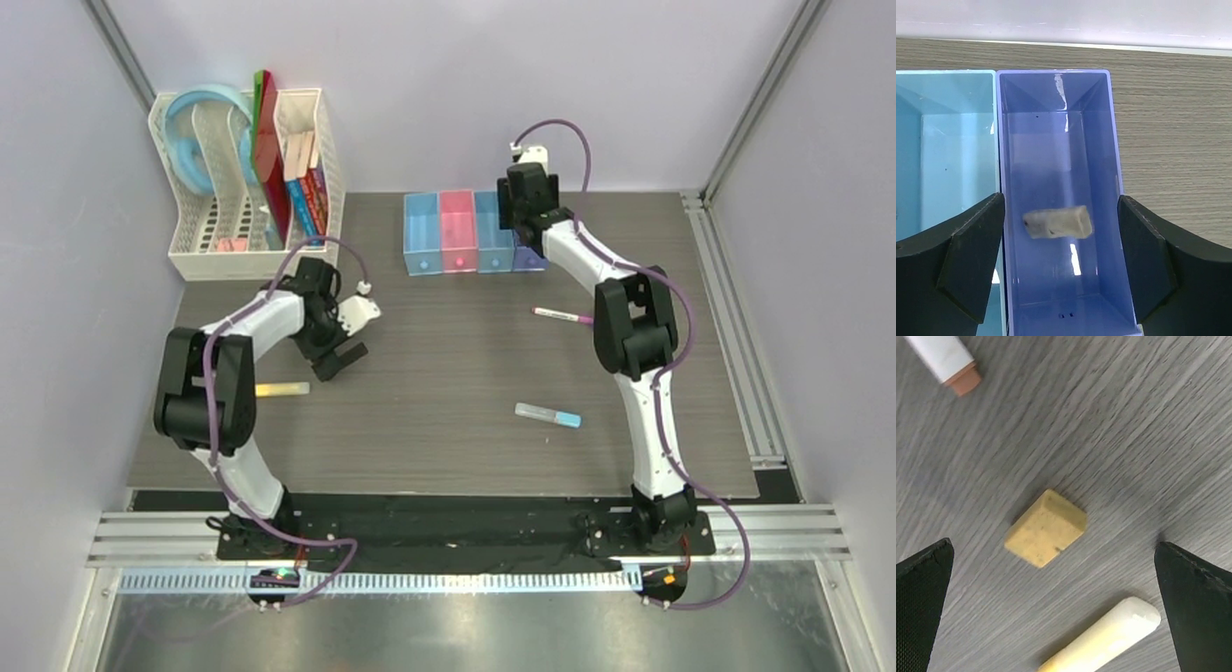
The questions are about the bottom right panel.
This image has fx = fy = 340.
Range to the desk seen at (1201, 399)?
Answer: about 11.1 centimeters
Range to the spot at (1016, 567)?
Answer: about 18.0 centimeters
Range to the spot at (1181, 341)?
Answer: about 10.1 centimeters
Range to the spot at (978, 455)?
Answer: about 13.8 centimeters
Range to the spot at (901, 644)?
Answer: about 9.8 centimeters
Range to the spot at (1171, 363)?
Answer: about 10.5 centimeters
